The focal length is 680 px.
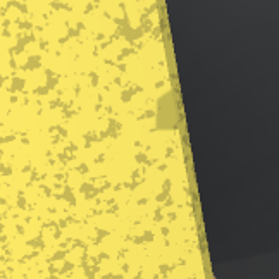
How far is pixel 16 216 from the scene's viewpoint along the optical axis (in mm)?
147

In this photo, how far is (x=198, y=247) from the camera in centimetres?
15.3

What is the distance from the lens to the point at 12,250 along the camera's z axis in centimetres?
15.0

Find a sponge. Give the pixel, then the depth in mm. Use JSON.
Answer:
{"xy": [42, 148], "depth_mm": 142}

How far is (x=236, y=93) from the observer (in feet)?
0.590

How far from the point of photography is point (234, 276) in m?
0.199

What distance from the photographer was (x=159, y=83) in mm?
139
